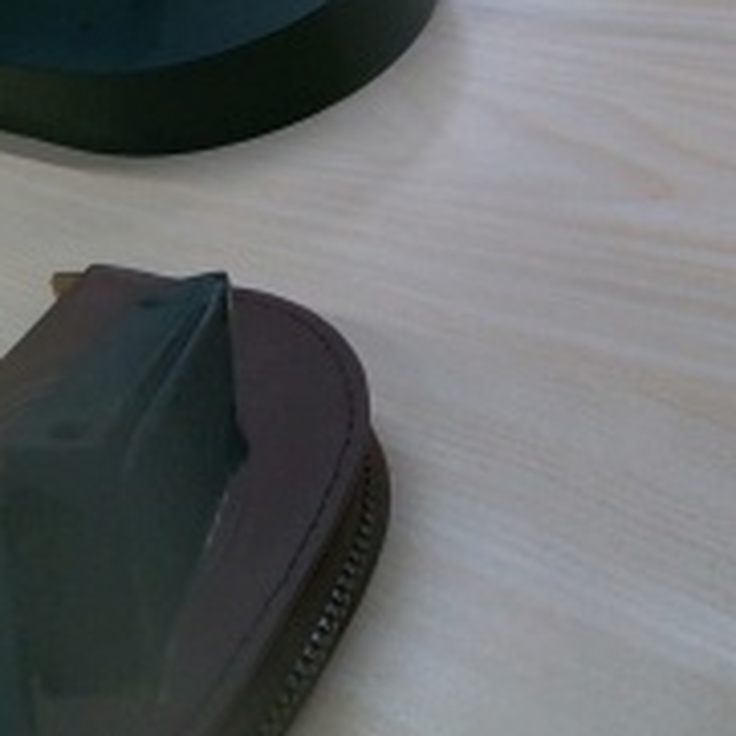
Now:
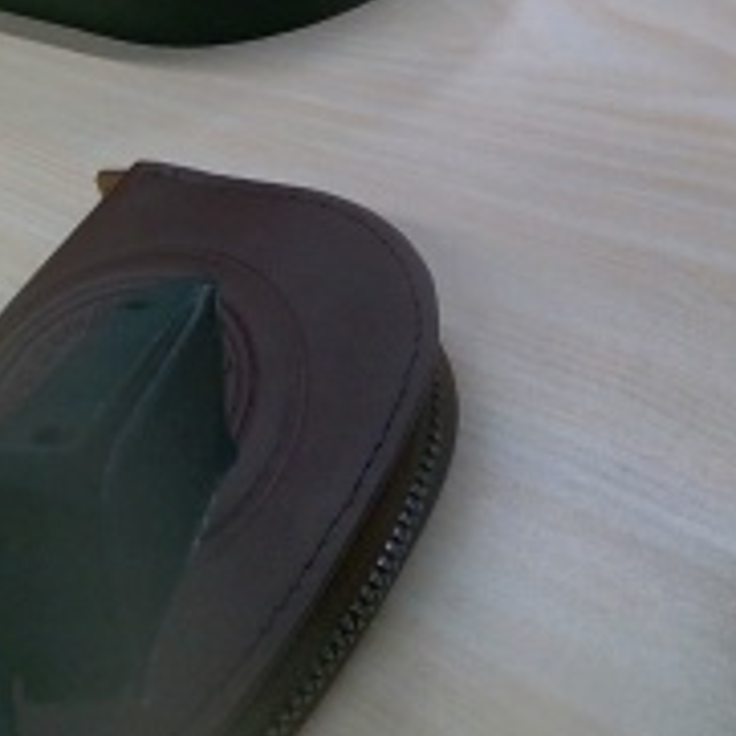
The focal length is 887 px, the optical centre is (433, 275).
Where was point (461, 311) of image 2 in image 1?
[395, 402]
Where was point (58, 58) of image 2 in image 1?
[18, 167]
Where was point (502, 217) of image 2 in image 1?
[433, 314]
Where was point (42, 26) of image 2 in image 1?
[3, 136]
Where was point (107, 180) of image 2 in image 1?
[62, 282]
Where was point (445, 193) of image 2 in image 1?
[381, 292]
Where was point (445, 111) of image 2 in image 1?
[382, 217]
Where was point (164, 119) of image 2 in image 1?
[118, 224]
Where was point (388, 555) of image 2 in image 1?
[323, 633]
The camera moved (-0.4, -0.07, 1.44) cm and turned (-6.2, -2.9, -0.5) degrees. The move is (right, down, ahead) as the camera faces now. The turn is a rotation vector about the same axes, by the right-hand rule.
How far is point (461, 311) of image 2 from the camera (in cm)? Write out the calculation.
In image 1: (395, 402)
Lens distortion: small
Without the rotation = (395, 402) rotated by (6.2, 2.9, 0.5) degrees = (439, 305)
Disparity in x = 439 - 461 = -22 px
Pixels from centre = 439 - 433 = 6 px
Depth = (focal length · move right - pixels from centre · move ahead) / disparity = (887 · (-0.4) - 6 · 1.44) / (-22) = (-354.8 - 8.64) / (-22) = -363.44 / (-22) = 16.5 cm
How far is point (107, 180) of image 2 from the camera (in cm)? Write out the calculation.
In image 1: (62, 282)
Lens distortion: small
Without the rotation = (62, 282) rotated by (6.2, 2.9, 0.5) degrees = (112, 183)
Disparity in x = 112 - 107 = 5 px, too small to triangulate
Depth ≈ 20.7 cm
